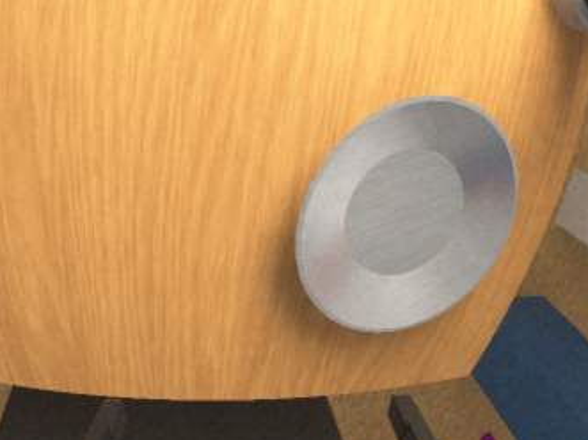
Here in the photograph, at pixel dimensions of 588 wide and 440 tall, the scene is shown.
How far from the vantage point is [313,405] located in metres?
0.673

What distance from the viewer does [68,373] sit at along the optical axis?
0.221m

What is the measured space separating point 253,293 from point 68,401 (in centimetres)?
56.7

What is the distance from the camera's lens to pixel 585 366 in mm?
1148

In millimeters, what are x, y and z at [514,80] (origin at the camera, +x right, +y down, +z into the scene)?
(145, -91, 205)

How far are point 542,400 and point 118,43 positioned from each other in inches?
61.01

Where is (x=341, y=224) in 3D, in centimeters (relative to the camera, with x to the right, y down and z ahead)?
(2.7, 0.2, 21.3)

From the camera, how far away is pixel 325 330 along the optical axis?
25.5cm

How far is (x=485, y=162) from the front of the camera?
209mm

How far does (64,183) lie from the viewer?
16.8 cm

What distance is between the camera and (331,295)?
21.8 cm

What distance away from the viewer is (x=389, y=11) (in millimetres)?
171
